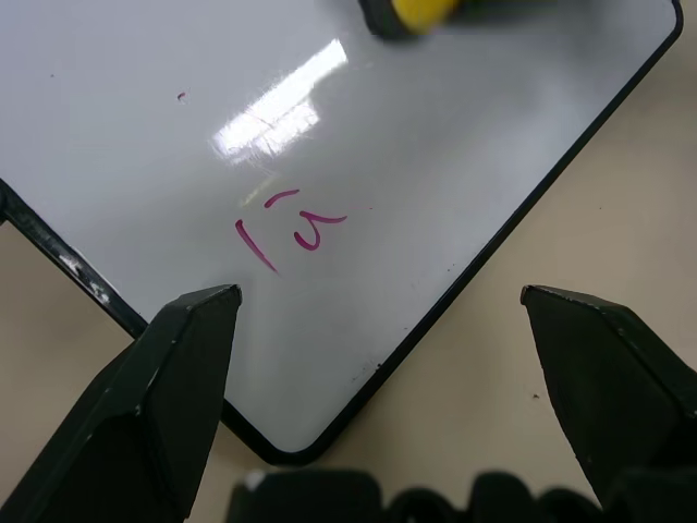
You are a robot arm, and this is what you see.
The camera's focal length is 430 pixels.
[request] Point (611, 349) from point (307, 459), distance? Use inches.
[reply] Approx. 3.1 inches
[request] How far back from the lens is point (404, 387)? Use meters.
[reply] Approx. 0.130 meters
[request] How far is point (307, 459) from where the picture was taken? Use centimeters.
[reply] Approx. 11.2 centimeters
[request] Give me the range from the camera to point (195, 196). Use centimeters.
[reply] Approx. 11.4 centimeters
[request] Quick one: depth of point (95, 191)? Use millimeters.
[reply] Approx. 102 millimeters
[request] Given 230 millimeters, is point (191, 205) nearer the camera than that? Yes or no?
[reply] Yes
